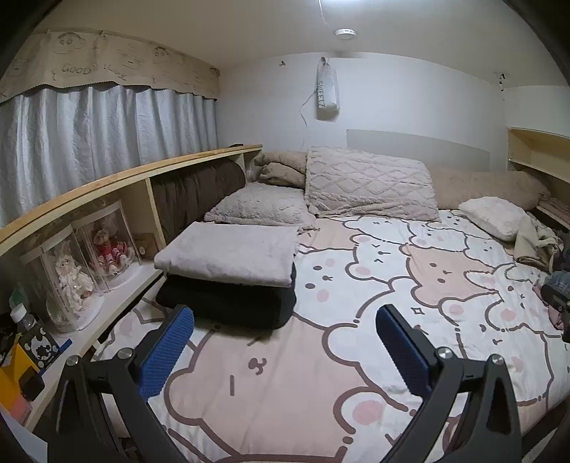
Question: Between the point at [325, 159] and the wooden shelf @ [107, 185], which is nearer the lens?
Answer: It looks like the wooden shelf @ [107, 185] is nearer.

Question: I want to know how far the point at [152, 152] is from the camera.
Answer: 80.2 centimetres.

Question: Along the camera's viewing axis, how much farther is the folded grey garment @ [232, 253] than the point at [352, 374]?
Answer: Just about 13.3 centimetres.

Question: what depth is the point at [374, 344] at
Answer: Maybe 33.9 centimetres.

Question: Quick one: depth of the point at [383, 319]?
Answer: The camera is 9.6 centimetres from the point at [383, 319].

Question: How much farther than the point at [179, 403] is the point at [366, 207] from the camera?
Answer: I'd say 70.4 centimetres.

